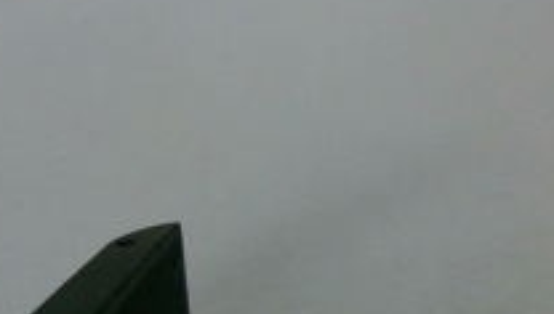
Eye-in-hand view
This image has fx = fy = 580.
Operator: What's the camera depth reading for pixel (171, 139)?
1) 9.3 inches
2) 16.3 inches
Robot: 1
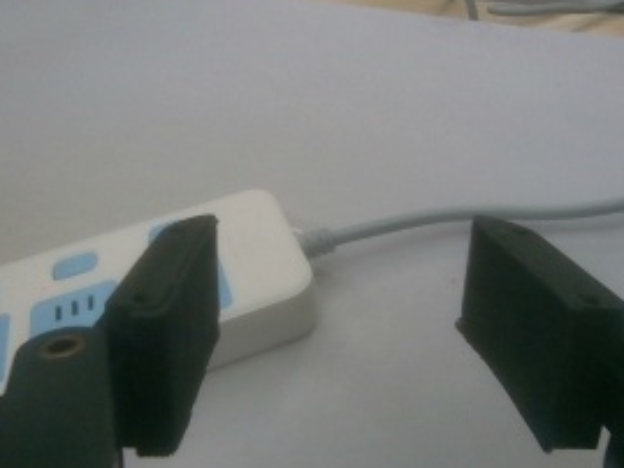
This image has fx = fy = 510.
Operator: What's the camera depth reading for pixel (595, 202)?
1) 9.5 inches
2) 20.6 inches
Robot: 1
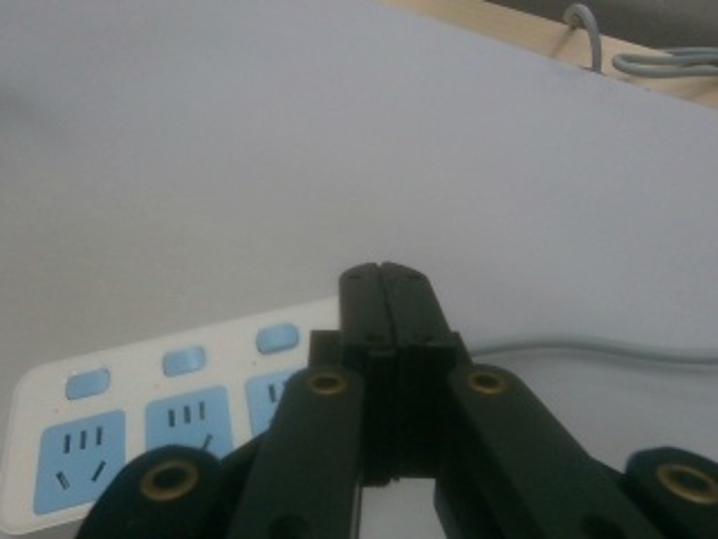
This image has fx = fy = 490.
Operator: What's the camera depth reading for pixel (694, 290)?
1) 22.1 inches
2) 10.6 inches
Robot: 2
